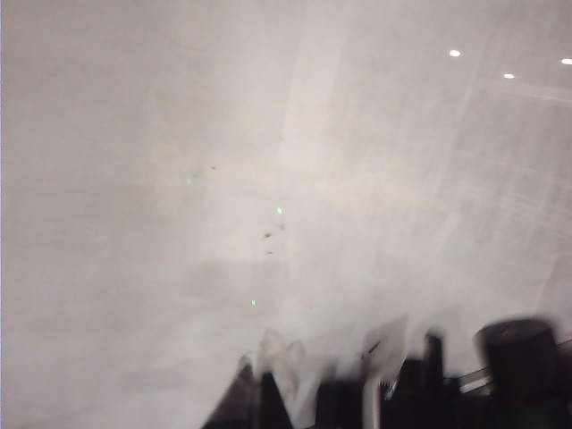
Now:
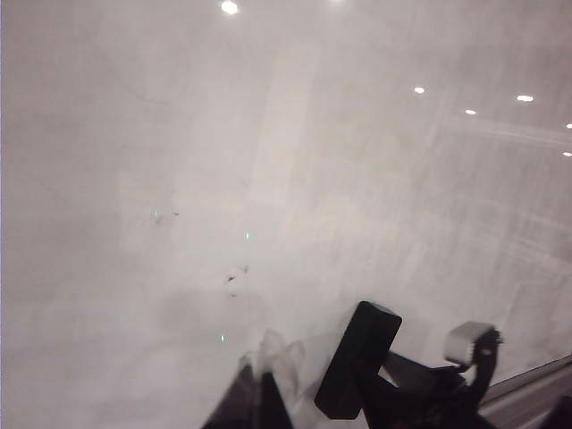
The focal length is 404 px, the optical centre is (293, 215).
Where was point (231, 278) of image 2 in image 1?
[267, 235]
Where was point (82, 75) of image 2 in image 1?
[119, 19]
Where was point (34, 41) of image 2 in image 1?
out of view
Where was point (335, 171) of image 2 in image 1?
[370, 130]
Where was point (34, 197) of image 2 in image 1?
[73, 144]
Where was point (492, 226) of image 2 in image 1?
[531, 196]
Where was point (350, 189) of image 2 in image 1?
[385, 151]
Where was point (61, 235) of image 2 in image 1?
[99, 185]
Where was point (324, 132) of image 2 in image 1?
[360, 88]
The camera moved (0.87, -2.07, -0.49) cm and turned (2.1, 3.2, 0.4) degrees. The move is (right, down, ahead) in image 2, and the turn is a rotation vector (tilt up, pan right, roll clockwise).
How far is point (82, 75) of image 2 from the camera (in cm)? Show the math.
In image 1: (119, 19)
Lens distortion: small
With the camera's turn undone = (119, 19) rotated by (-2.1, -3.2, -0.4) degrees = (93, 33)
Parallax in y = 33 - 75 = -42 px
Pixels from centre = 33 - 215 = -182 px
Depth = (focal length * move down - pixels from centre * move ahead) / parallax = (404 * (-2.07) - (-182) * (-0.49)) / (-42) = (-836.28 - 89.18) / (-42) = -925.46 / (-42) = 22.0 cm
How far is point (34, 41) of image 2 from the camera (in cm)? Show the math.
In image 1: out of view, so can't triangulate
Estimated depth ≈ 20.7 cm
